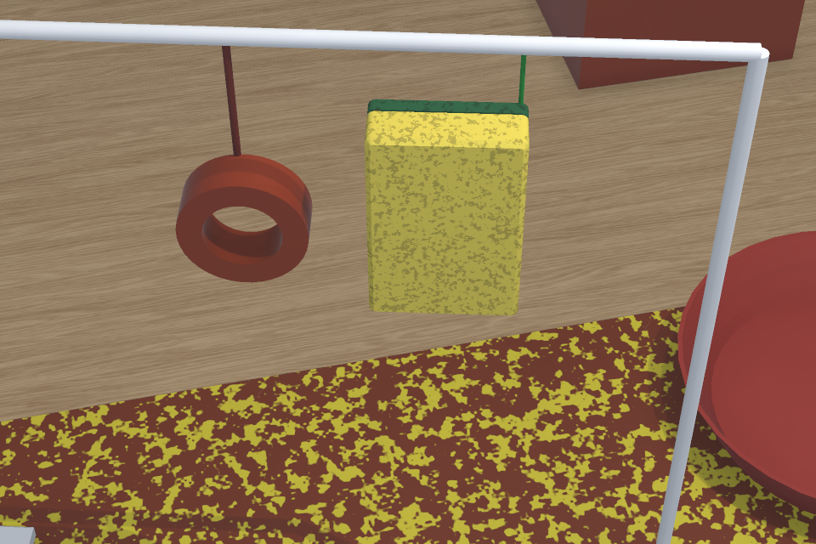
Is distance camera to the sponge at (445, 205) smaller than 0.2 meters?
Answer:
Nope
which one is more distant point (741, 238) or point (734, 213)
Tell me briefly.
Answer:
Comparing point (734, 213) and point (741, 238), the more distant object is point (741, 238).
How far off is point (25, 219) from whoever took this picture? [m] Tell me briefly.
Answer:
Point (25, 219) appears at a camera distance of 2.38 meters.
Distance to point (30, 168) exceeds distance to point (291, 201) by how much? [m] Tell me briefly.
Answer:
Measured from the camera, point (30, 168) sits behind point (291, 201) by 1.86 meters.
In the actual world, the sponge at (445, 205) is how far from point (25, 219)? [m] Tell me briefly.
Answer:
Between the sponge at (445, 205) and point (25, 219), the distance is 1.89 meters.
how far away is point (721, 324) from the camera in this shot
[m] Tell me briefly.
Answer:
The estimated depth of point (721, 324) from the camera is 1.05 meters.
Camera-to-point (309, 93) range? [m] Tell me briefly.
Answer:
The range from the camera to point (309, 93) is 2.60 meters.
